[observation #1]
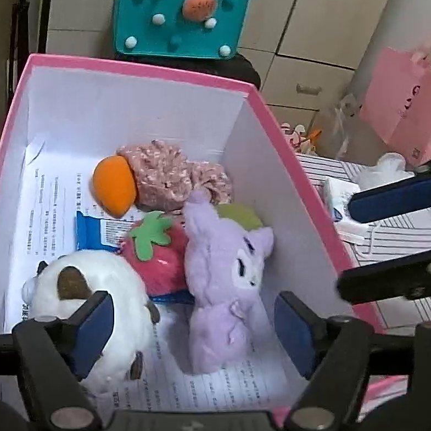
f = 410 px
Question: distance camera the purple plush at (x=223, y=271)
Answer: 24.3 centimeters from the camera.

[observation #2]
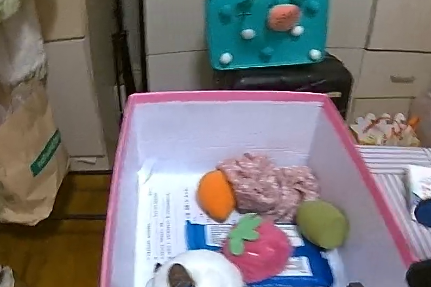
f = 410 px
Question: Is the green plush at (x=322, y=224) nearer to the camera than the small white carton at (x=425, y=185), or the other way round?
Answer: That would be the green plush.

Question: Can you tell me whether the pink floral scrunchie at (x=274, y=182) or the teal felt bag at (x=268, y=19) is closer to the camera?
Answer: The pink floral scrunchie is in front.

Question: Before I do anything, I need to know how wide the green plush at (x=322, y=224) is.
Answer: Approximately 5.5 centimeters.

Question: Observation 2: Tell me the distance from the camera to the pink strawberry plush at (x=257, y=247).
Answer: 32.3 centimeters from the camera.

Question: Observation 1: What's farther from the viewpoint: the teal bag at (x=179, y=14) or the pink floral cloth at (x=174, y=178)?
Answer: The teal bag is the farther one.

